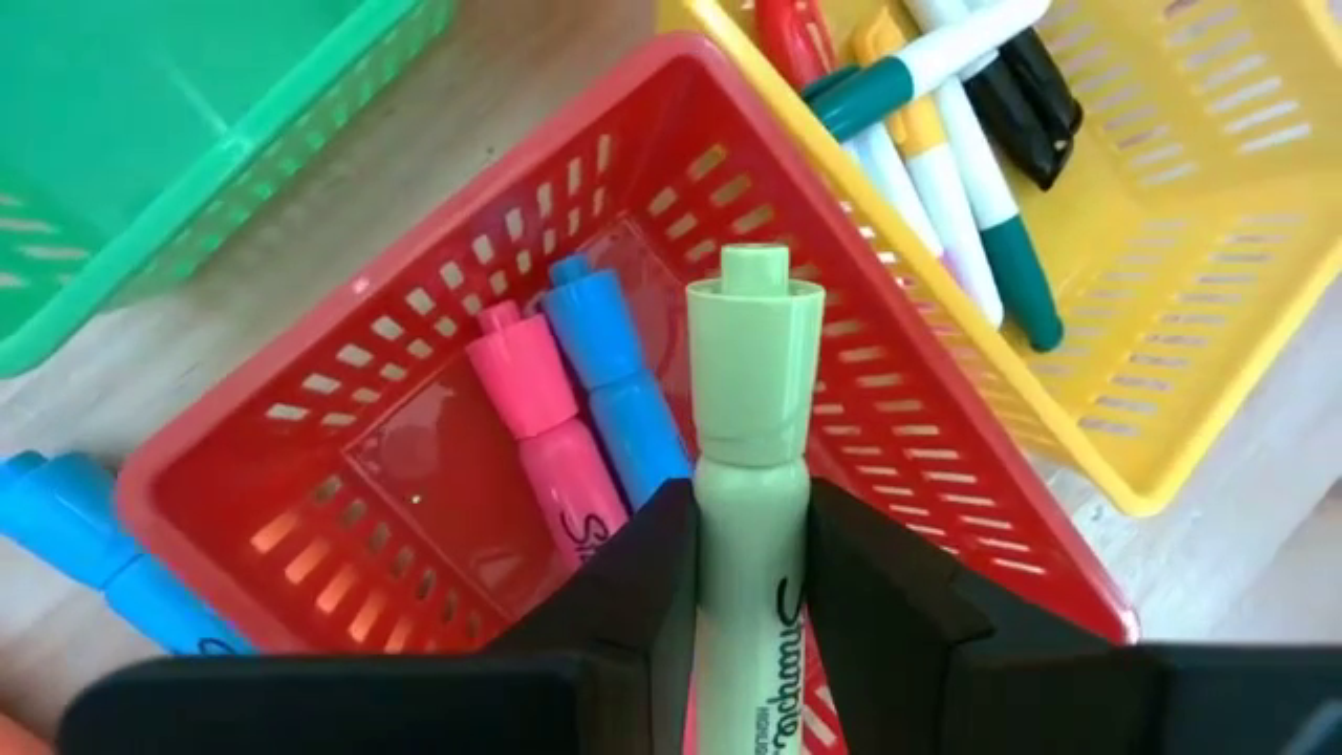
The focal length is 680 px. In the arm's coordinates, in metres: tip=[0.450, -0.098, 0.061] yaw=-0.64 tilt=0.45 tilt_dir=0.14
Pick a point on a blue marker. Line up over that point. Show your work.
Blue marker: pixel (611, 389)
Where the gripper would land: (658, 462)
Gap right in the image ~ -0.010 m
Gap up in the image ~ 0.016 m
Image right, in the arm's axes = (cos(yaw), sin(yaw)) = (cos(-0.64), sin(-0.64)) = (0.802, -0.597)
Image up, in the arm's axes = (-sin(yaw), cos(yaw)) = (0.597, 0.802)
Move = gap right * image right + gap up * image up = -0.010 * (0.802, -0.597) + 0.016 * (0.597, 0.802) = (0.002, 0.019) m
Goal = tip + move = (0.450, -0.098) + (0.002, 0.019) = (0.452, -0.079) m
Distance to move = sqrt(0.002**2 + 0.019**2) = 0.019 m
Already lined up (within 0.02 m)? 0.019 < 0.02, so yes
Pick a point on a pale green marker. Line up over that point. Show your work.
Pale green marker: pixel (749, 483)
Where the gripper would land: (658, 462)
Gap right in the image ~ -0.009 m (measured parallel to the ground, though from here the point appears right of the landing spot)
Gap up in the image ~ 0.007 m (measured parallel to the ground, though from here the point appears below the landing spot)
Image right, in the arm's axes = (cos(yaw), sin(yaw)) = (cos(-0.64), sin(-0.64)) = (0.802, -0.597)
Image up, in the arm's axes = (-sin(yaw), cos(yaw)) = (0.597, 0.802)
Move = gap right * image right + gap up * image up = -0.009 * (0.802, -0.597) + 0.007 * (0.597, 0.802) = (-0.003, 0.011) m
Goal = tip + move = (0.450, -0.098) + (-0.003, 0.011) = (0.447, -0.087) m
Distance to move = sqrt((-0.003)**2 + 0.011**2) = 0.011 m
Already lined up (within 0.02 m)? 0.011 < 0.02, so yes
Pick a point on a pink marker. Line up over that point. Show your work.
Pink marker: pixel (529, 410)
Where the gripper would land: (658, 462)
Gap right in the image ~ -0.028 m
Gap up in the image ~ 0.012 m
Image right, in the arm's axes = (cos(yaw), sin(yaw)) = (cos(-0.64), sin(-0.64)) = (0.802, -0.597)
Image up, in the arm's axes = (-sin(yaw), cos(yaw)) = (0.597, 0.802)
Move = gap right * image right + gap up * image up = -0.028 * (0.802, -0.597) + 0.012 * (0.597, 0.802) = (-0.015, 0.026) m
Goal = tip + move = (0.450, -0.098) + (-0.015, 0.026) = (0.435, -0.072) m
Distance to move = sqrt((-0.015)**2 + 0.026**2) = 0.030 m
Already lined up (within 0.02 m)? 0.030 >= 0.02, so no
